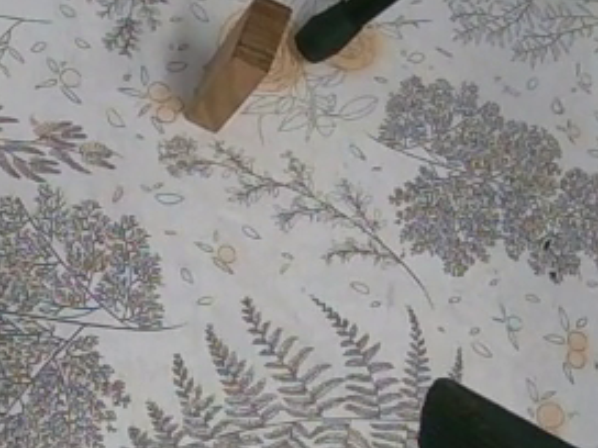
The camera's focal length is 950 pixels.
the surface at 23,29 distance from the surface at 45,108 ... 0.035 meters
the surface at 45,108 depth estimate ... 0.366 meters
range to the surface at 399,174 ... 0.421 meters
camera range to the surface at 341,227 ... 0.403 meters
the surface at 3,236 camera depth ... 0.346 meters
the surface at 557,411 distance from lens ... 0.419 meters
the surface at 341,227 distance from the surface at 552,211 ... 0.105 meters
